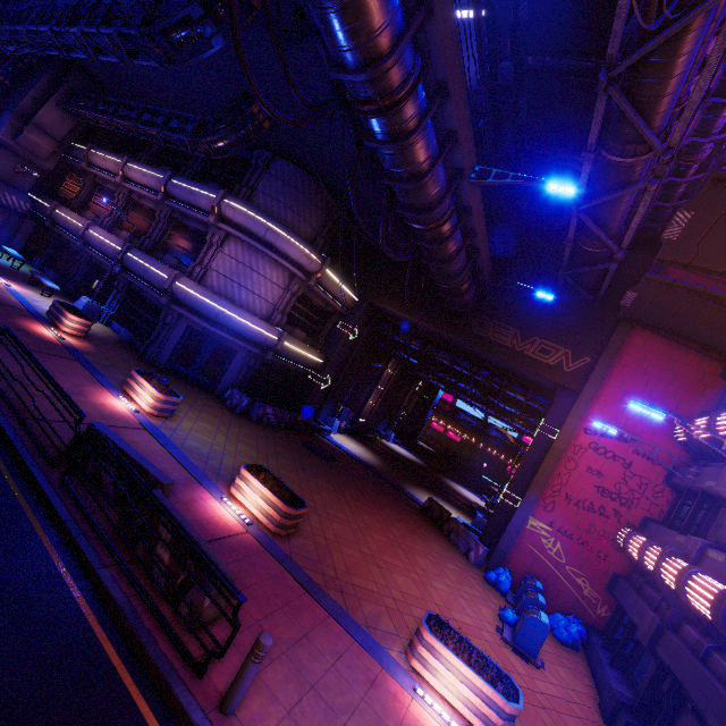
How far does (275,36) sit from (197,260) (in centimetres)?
1318

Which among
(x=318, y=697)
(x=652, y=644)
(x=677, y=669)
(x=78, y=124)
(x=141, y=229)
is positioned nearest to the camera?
(x=318, y=697)

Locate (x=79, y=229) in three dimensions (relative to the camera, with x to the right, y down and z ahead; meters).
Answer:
(-17.53, -8.26, 22.48)

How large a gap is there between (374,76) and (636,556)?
15961 millimetres

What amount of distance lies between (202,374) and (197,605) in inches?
592

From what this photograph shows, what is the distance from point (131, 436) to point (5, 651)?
665 centimetres

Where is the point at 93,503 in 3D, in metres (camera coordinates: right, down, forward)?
(-5.33, 2.77, 7.18)

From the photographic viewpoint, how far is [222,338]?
19188 millimetres

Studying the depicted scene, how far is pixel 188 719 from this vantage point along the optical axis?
15.1 feet

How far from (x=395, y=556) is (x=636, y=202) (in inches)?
637

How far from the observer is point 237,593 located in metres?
5.17

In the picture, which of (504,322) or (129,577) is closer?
(129,577)

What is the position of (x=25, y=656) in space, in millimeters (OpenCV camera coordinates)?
(-4133, 3591, 4445)

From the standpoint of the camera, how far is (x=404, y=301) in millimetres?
22547

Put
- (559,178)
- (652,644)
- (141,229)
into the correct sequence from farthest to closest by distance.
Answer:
(141,229), (559,178), (652,644)

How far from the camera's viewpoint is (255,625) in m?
6.48

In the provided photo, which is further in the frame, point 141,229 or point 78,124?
point 78,124

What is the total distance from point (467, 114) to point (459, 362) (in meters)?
15.8

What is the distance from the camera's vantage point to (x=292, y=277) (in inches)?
776

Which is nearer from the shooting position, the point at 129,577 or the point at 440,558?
the point at 129,577

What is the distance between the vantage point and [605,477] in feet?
49.0

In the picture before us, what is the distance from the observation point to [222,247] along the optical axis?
18.5 metres

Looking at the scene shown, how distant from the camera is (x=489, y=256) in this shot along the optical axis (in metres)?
17.8
